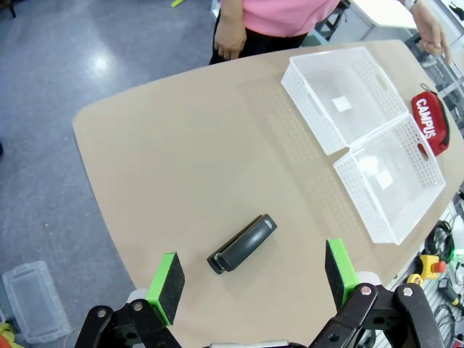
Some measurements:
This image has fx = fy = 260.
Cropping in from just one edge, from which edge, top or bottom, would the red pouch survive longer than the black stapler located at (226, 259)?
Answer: bottom
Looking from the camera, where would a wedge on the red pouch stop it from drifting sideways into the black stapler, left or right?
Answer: left
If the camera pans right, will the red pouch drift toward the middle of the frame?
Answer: yes
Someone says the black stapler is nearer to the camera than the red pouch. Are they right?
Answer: yes
